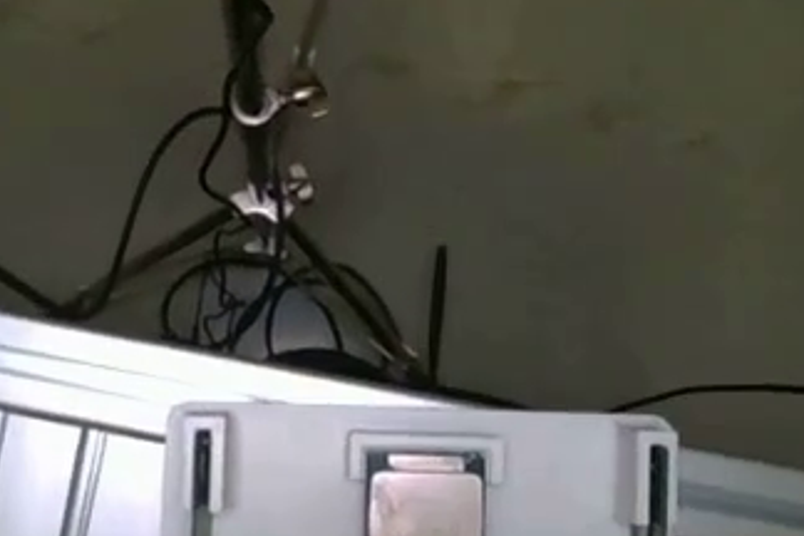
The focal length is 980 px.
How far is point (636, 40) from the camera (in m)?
1.284
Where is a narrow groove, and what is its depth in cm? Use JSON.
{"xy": [93, 442], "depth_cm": 38.4}
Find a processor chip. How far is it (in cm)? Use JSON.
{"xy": [423, 497], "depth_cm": 36.2}
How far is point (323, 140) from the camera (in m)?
1.256
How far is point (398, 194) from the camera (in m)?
1.252
